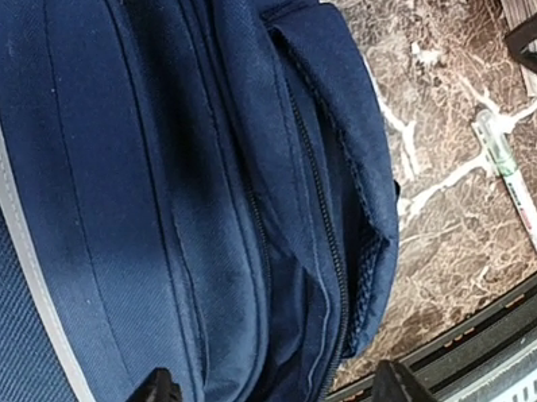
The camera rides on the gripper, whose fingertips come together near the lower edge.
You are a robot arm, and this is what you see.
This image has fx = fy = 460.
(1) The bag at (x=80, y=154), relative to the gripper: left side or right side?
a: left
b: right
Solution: a
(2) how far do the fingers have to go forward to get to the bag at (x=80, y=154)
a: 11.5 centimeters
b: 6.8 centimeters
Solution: b
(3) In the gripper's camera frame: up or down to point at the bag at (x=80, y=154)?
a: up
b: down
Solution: a
